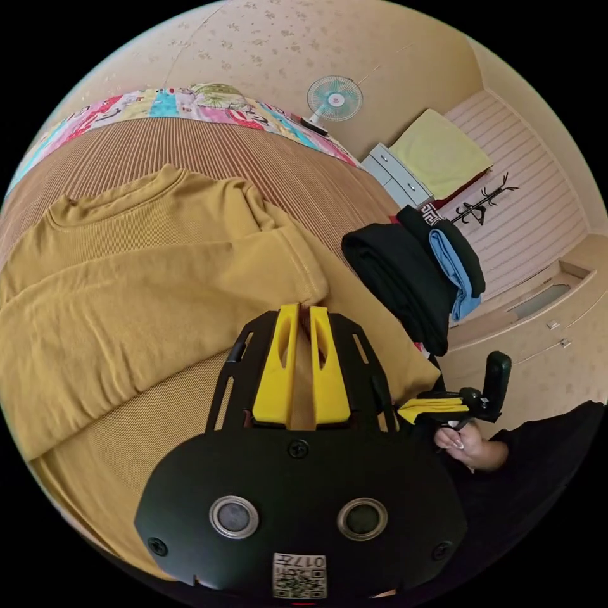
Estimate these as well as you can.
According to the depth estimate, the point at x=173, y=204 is 182 millimetres from the camera.
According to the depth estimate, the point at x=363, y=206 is 612 millimetres from the camera.
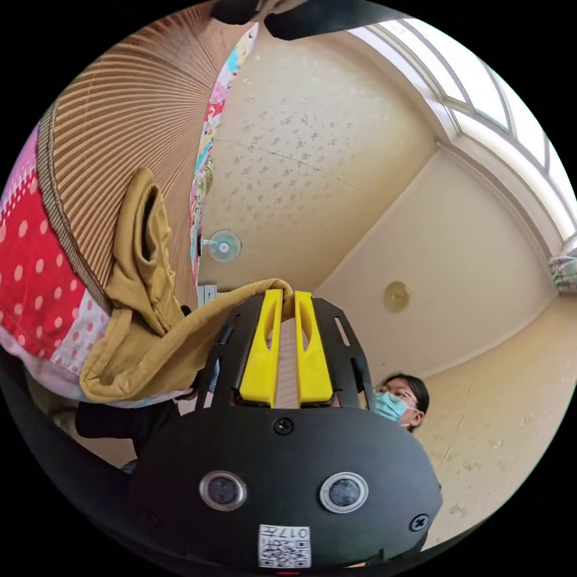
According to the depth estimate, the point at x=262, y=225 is 2319 millimetres from the camera.
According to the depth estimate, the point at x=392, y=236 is 2472 millimetres from the camera.
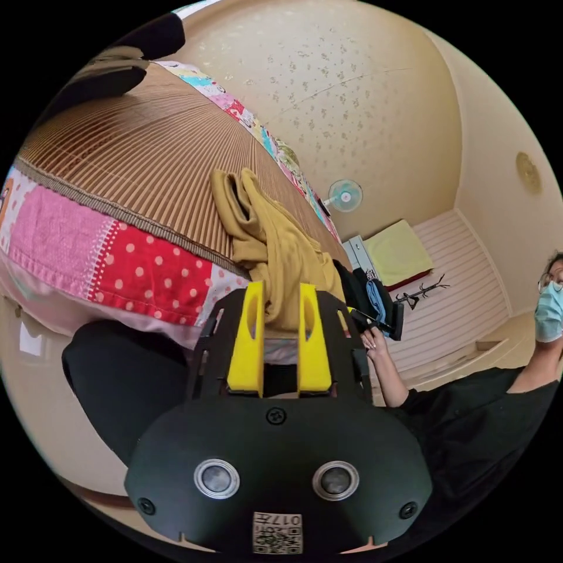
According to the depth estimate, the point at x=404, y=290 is 2571 millimetres from the camera.
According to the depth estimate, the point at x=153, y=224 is 152 millimetres from the camera.
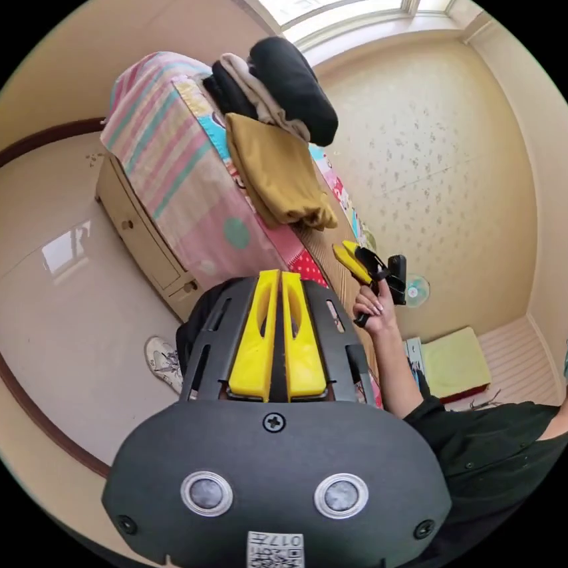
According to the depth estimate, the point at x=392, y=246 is 2124 millimetres from the camera.
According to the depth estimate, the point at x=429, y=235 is 1866 millimetres from the camera.
